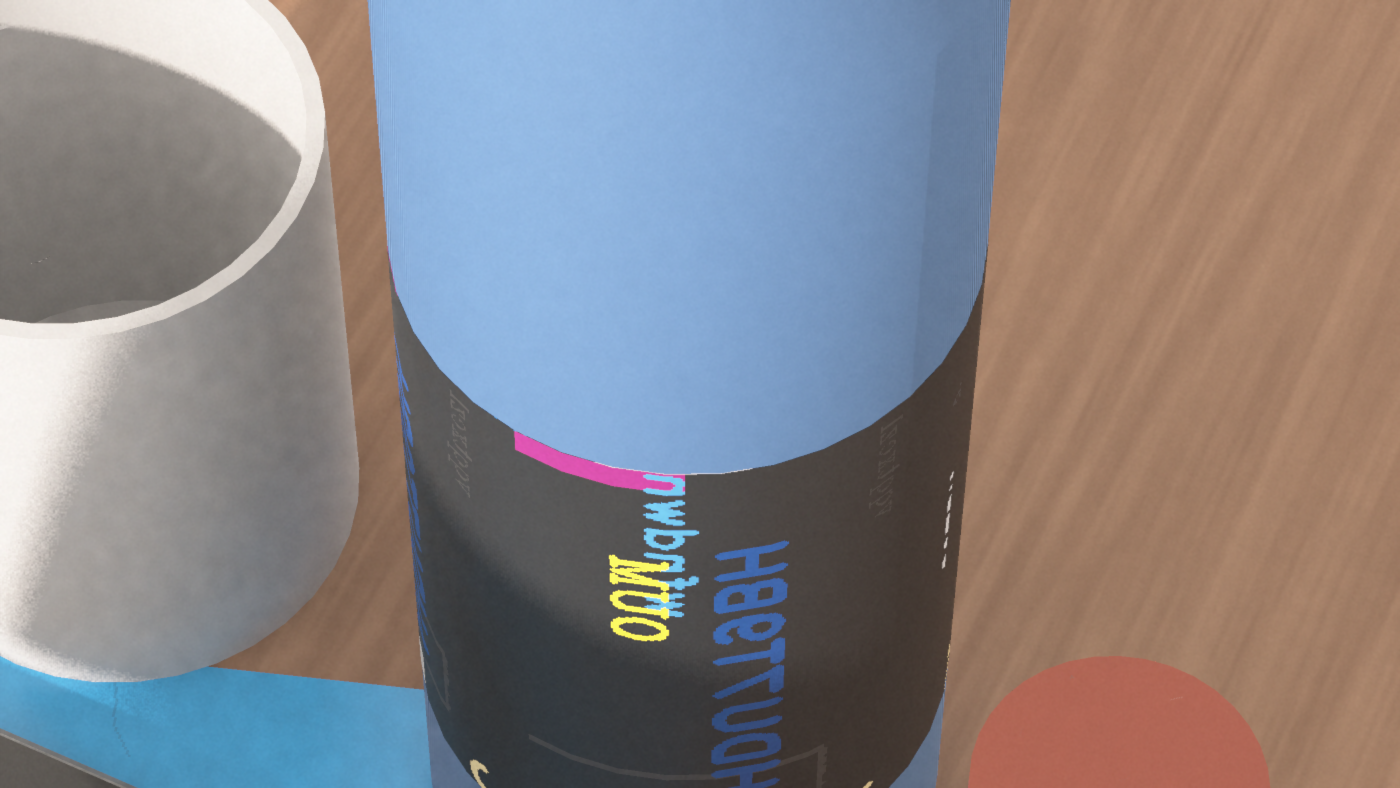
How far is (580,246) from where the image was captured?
622 millimetres

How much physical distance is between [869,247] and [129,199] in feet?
0.80

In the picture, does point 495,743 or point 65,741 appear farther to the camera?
point 65,741

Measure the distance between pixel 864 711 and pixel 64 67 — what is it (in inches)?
7.33

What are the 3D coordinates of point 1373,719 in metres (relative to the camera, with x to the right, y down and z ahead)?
(0.118, 0.057, 0.821)

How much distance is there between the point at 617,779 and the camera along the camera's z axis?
0.74 meters

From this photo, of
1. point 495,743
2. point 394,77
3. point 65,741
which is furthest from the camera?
point 65,741

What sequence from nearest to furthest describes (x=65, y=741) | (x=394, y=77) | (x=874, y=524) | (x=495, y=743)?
(x=394, y=77), (x=874, y=524), (x=495, y=743), (x=65, y=741)

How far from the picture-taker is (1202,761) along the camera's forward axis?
1.536ft

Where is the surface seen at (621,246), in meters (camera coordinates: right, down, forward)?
(-0.010, -0.019, 0.620)

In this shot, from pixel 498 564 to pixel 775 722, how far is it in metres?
0.05

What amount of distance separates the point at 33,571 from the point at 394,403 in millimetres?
89

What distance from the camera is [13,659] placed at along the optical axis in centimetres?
82.4

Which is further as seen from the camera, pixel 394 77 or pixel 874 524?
pixel 874 524

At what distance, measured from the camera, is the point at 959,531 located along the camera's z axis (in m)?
0.74

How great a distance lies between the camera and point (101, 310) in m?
0.86

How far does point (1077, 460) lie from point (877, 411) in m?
0.19

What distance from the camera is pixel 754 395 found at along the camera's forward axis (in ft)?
2.13

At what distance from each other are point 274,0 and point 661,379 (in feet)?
0.95

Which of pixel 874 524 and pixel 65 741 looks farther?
pixel 65 741

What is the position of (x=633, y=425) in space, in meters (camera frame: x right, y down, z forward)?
(-0.009, 0.004, 0.654)

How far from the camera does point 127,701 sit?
82.1 centimetres

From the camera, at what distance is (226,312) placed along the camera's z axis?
749 millimetres
